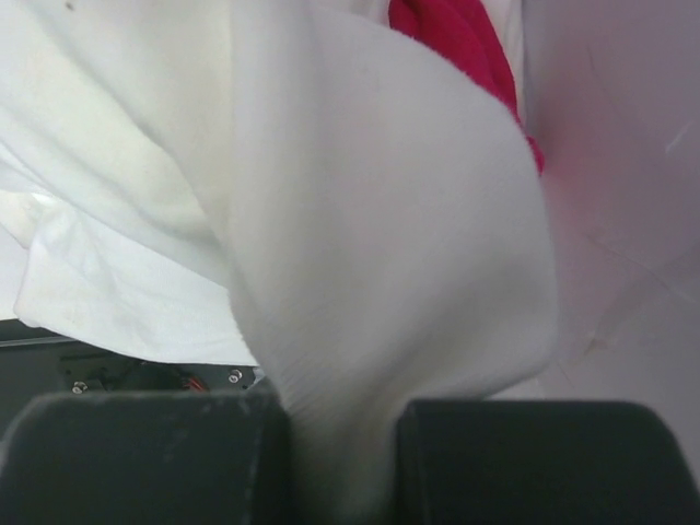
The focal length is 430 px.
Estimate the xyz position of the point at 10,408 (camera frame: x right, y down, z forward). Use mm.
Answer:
(-361, 149, 448)

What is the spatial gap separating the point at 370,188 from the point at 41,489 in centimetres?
6.6

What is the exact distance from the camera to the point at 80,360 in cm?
43.7

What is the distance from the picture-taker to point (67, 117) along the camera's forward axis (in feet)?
0.414

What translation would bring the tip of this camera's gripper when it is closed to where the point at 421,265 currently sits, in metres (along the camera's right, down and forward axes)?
(0.014, -0.018, -0.072)

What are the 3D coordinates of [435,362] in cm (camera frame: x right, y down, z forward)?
(1.6, 1.7, 7.9)

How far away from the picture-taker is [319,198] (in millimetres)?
81

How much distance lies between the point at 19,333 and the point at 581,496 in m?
0.523

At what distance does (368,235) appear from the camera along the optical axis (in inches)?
3.17

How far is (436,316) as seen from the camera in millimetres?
78

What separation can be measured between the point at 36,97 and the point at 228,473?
0.464 ft

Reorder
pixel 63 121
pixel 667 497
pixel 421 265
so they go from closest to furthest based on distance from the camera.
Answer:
pixel 667 497 → pixel 421 265 → pixel 63 121

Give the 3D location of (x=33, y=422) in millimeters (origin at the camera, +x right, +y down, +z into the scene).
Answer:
(-25, 12, 33)

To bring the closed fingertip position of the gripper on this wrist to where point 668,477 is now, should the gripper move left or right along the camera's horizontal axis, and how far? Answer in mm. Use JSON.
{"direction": "right", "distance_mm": 24}

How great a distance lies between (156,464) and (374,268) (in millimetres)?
54

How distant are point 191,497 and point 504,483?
2.2 centimetres

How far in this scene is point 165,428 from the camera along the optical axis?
0.032m

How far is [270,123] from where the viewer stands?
0.268 feet

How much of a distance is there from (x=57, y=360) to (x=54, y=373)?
1.7 cm

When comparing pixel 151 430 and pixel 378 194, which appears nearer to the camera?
pixel 151 430

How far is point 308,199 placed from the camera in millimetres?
81

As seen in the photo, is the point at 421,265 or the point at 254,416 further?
the point at 421,265

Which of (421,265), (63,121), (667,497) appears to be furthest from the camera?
(63,121)

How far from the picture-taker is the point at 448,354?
3.09 inches

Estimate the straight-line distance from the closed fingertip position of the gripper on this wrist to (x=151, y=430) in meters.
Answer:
0.118
